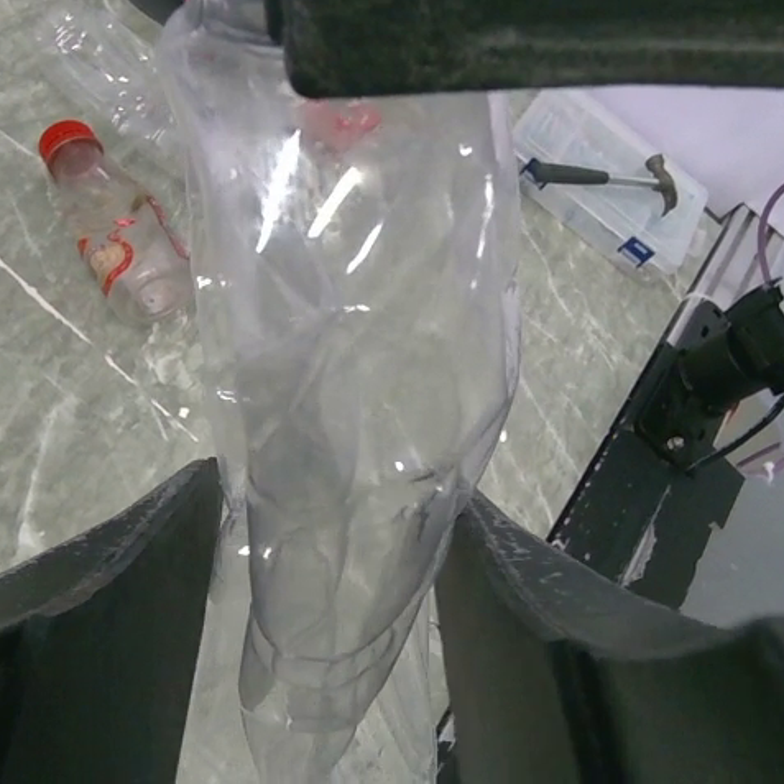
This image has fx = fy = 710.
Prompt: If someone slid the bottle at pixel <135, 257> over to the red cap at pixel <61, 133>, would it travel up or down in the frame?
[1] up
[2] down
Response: 1

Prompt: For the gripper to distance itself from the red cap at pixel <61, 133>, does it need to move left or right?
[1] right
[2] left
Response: 1

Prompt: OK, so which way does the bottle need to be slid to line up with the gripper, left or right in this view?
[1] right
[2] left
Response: 1

